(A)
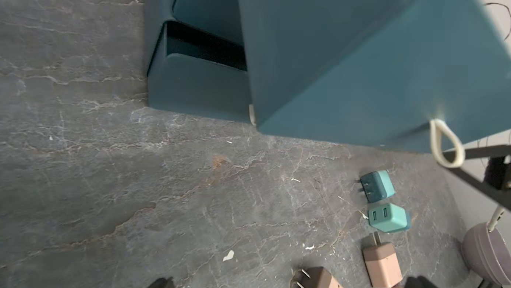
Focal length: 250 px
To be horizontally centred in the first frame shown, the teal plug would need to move left.
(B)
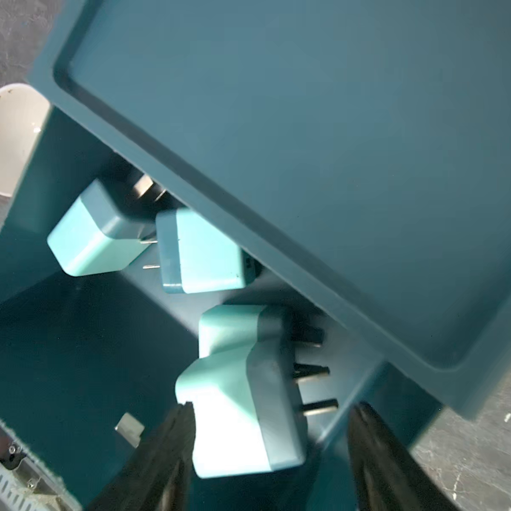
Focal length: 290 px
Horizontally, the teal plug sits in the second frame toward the left.
